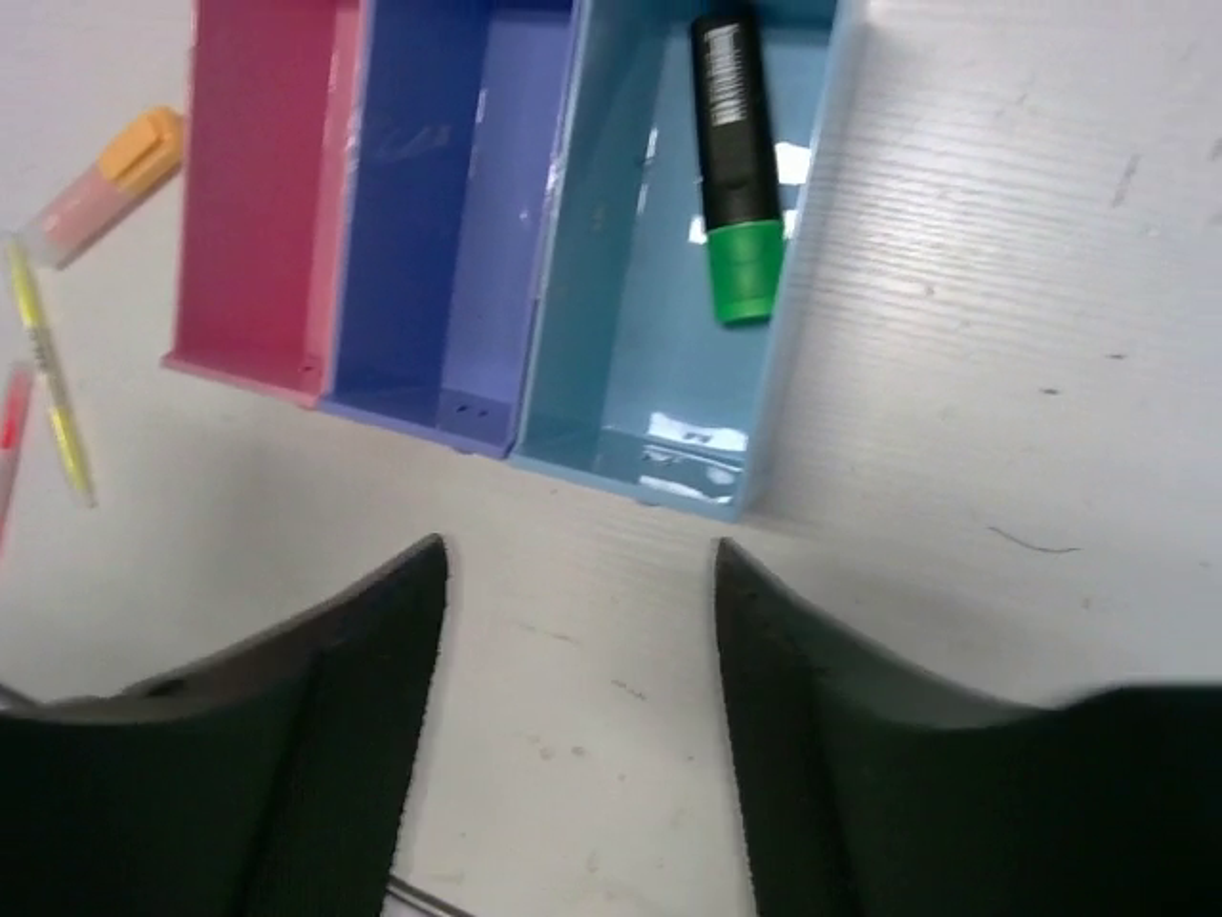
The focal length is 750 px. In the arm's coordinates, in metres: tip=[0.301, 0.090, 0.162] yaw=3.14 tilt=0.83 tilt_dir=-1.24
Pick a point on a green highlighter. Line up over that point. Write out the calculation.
Green highlighter: pixel (732, 172)
Going straight down, the gripper lands at: (676, 500)
Offset right in the picture ≈ 0.005 m
Offset up in the picture ≈ 0.105 m
Picture right, in the arm's axes = (cos(yaw), sin(yaw)) = (cos(3.14), sin(3.14)) = (-1.000, 0.002)
Picture up, in the arm's axes = (-sin(yaw), cos(yaw)) = (-0.002, -1.000)
Move = offset right * picture right + offset up * picture up = 0.005 * (-1.000, 0.002) + 0.105 * (-0.002, -1.000) = (-0.005, -0.105) m
Goal = tip + move = (0.301, 0.090) + (-0.005, -0.105) = (0.296, -0.015) m
Length of the move = sqrt((-0.005)^2 + (-0.105)^2) = 0.105 m
Lined up already (within 0.02 m)? 0.105 >= 0.02, so no
